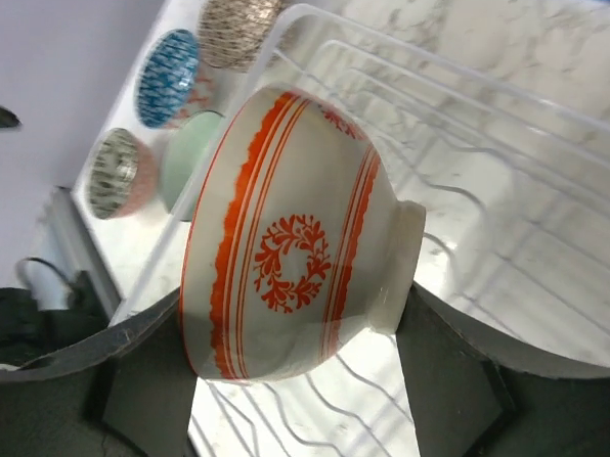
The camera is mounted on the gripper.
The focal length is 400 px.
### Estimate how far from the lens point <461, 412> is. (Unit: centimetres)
8

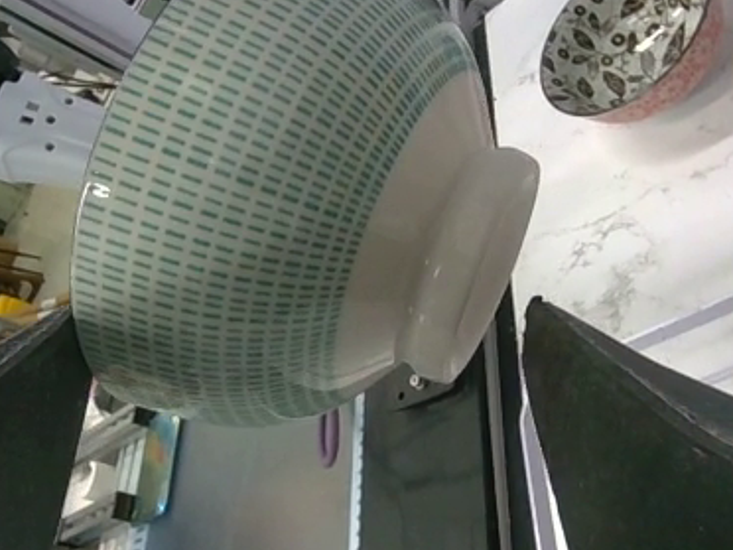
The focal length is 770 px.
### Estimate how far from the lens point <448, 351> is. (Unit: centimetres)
14

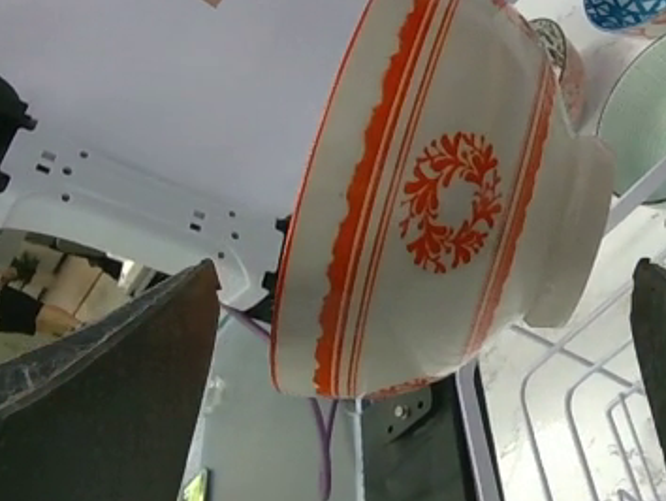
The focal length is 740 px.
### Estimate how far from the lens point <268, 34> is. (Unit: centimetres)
79

